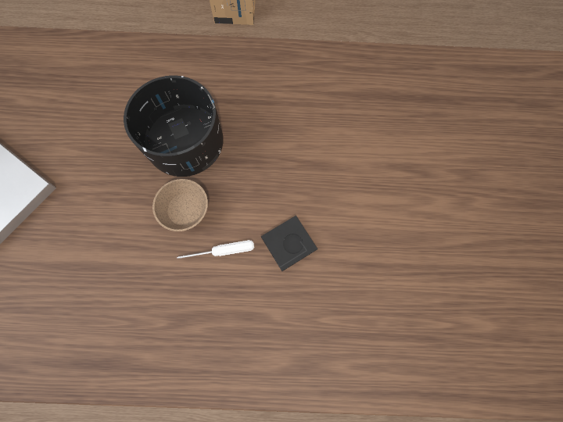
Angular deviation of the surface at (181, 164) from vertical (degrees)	1 degree
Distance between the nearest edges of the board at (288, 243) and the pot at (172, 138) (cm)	14.9 cm
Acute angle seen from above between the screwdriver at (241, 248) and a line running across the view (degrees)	10 degrees
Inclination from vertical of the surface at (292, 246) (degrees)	90 degrees
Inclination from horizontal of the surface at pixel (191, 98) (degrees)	89 degrees
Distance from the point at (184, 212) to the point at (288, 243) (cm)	17.6 cm
